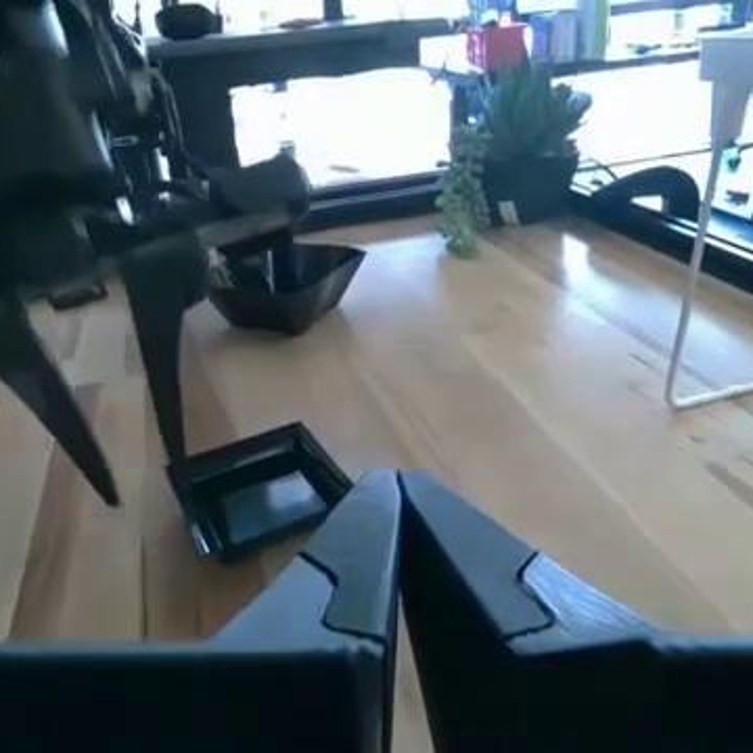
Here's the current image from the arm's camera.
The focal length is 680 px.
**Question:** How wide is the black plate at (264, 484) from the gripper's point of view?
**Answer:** Maybe 6.2 centimetres.

